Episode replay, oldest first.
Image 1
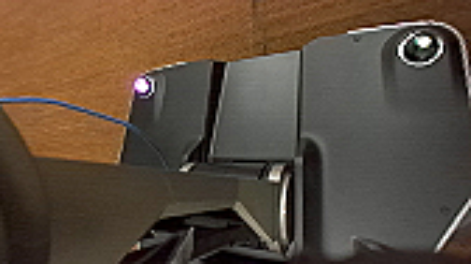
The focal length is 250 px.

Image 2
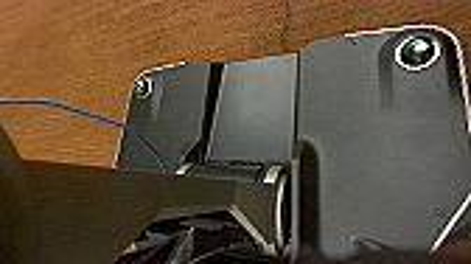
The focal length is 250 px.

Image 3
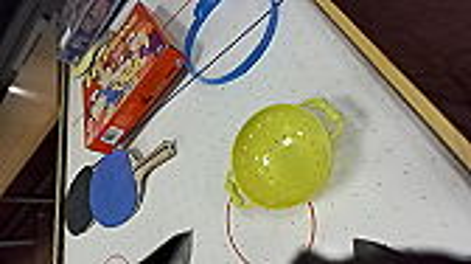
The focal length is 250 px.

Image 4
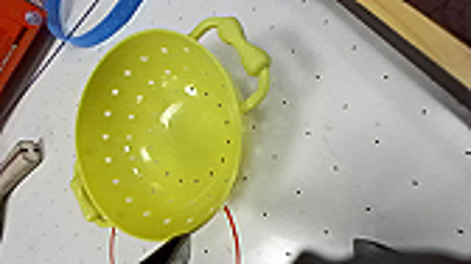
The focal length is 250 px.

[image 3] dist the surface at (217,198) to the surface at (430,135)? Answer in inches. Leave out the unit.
10.4
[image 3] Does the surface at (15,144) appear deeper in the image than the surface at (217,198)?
Yes.
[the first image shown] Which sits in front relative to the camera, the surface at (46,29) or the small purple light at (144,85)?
small purple light at (144,85)
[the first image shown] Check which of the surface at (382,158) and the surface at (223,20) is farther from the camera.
surface at (223,20)
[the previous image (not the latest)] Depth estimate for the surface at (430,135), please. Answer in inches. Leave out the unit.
9.3
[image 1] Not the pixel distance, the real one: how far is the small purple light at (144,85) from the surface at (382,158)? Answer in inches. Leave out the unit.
19.4
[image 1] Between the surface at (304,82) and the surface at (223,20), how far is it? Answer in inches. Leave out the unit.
21.0
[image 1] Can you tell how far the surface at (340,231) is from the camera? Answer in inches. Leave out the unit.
14.6
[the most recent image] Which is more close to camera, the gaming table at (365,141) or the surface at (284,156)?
gaming table at (365,141)
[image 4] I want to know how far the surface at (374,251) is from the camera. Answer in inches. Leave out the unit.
3.3
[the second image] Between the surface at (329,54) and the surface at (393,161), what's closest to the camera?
surface at (393,161)
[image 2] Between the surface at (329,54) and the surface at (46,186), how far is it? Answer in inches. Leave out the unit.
17.2
